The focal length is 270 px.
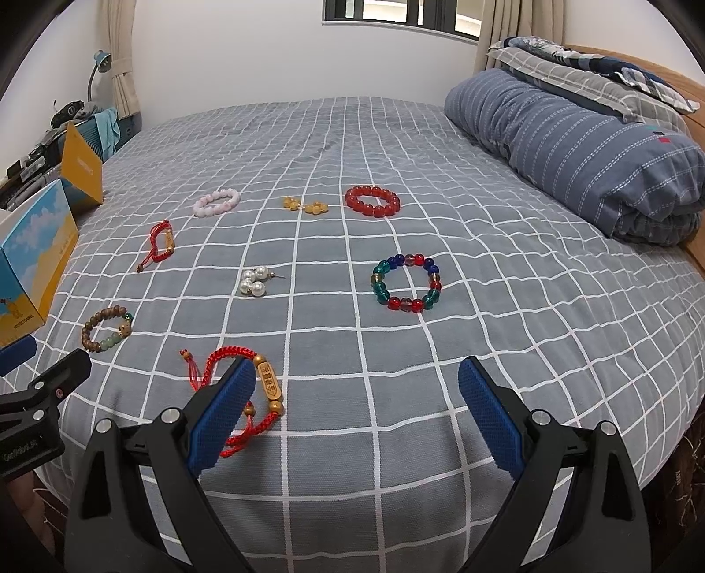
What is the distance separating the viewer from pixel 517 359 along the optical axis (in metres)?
0.17

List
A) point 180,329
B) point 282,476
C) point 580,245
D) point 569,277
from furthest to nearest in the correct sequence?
point 580,245, point 569,277, point 180,329, point 282,476

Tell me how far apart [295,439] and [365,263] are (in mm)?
159

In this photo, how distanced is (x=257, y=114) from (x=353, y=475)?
3.717ft

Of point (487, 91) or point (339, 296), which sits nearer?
point (339, 296)

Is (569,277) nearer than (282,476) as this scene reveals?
No

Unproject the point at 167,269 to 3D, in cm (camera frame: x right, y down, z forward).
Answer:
(-19.1, -1.8, 22.1)

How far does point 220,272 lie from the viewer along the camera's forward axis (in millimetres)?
221

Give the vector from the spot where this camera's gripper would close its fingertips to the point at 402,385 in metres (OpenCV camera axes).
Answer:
(0.025, 0.024, 0.028)

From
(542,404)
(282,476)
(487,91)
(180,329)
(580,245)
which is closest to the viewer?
(282,476)

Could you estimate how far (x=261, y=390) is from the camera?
145 mm

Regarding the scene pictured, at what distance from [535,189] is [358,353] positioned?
52.7 centimetres

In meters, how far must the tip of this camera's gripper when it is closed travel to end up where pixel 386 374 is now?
0.04

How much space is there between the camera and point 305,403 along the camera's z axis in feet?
0.47

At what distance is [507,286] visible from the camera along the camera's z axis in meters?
0.23

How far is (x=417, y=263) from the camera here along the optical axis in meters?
0.25

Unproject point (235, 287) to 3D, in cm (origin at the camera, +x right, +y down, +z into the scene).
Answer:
(-10.4, 0.0, 21.0)

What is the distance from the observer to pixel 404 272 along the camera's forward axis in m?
0.24

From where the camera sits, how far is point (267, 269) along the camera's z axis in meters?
0.22

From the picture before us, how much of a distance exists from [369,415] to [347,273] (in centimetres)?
12.4

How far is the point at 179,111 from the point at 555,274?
1.52m

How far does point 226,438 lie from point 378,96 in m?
1.27

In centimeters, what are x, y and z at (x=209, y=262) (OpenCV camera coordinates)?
(-14.4, -2.4, 23.0)

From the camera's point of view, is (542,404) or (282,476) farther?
(542,404)

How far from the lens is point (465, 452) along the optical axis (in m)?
0.12

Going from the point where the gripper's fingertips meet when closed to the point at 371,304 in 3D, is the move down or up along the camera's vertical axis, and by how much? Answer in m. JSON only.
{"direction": "up", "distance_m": 0.024}

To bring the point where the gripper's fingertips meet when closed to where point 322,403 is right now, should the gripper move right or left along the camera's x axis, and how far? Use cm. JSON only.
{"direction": "left", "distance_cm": 2.3}
